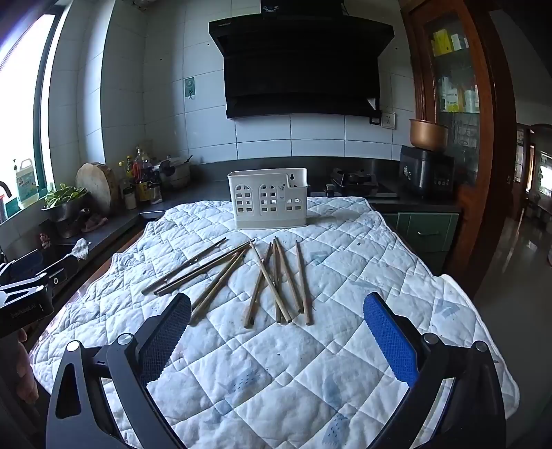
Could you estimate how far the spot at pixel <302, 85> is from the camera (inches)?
37.1 in
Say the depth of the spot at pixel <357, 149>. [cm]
116.6 cm
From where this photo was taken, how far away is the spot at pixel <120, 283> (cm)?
35.6 cm
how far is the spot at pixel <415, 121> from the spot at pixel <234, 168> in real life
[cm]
106.1 cm
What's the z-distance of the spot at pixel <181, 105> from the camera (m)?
1.079 m
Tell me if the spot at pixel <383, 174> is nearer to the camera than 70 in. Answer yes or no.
yes
